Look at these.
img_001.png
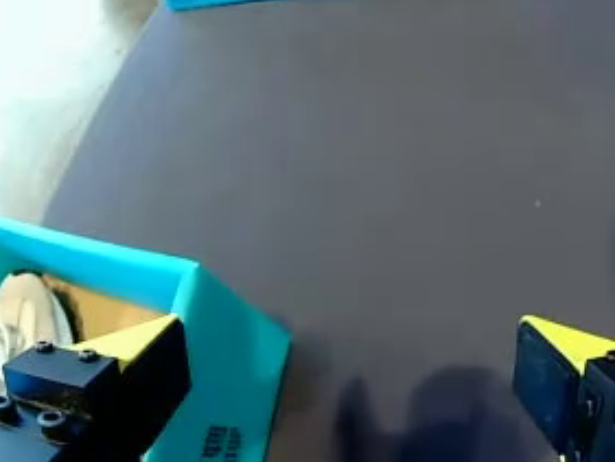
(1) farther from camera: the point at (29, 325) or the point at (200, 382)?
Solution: the point at (29, 325)
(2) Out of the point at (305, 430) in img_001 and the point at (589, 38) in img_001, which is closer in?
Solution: the point at (305, 430) in img_001
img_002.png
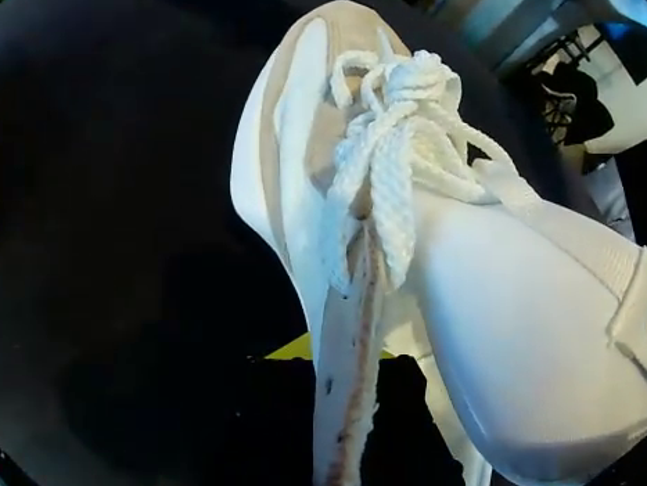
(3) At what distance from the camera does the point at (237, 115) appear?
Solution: 0.232 meters
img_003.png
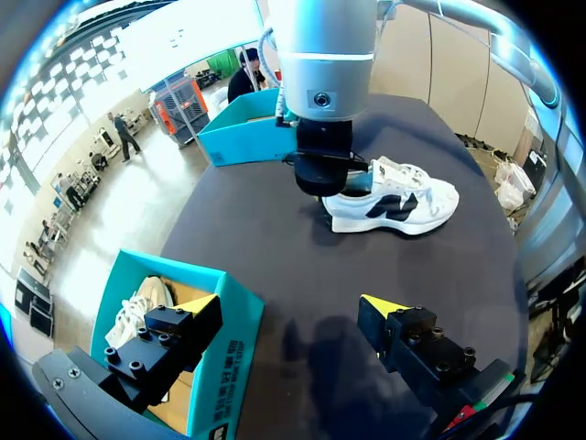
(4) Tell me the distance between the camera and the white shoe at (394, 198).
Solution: 0.295 meters
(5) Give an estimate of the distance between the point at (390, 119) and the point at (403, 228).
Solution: 0.559 meters
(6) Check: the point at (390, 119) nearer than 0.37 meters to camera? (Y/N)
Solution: N
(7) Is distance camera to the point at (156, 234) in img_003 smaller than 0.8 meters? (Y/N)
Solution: N
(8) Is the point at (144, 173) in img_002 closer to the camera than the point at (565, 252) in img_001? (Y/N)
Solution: Y
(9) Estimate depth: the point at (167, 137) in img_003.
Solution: 3.575 meters
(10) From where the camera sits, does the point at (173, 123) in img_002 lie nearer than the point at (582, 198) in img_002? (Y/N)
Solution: Y
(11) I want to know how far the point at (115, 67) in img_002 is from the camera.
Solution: 0.206 meters
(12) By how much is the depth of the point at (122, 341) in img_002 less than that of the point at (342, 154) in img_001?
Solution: 0.239 meters
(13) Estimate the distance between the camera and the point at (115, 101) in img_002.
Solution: 0.202 meters
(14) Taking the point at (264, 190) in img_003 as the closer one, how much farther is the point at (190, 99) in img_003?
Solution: 1.822 meters
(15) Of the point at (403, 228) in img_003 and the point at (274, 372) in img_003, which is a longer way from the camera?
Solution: the point at (403, 228) in img_003
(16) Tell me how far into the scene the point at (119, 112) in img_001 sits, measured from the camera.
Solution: 0.530 meters
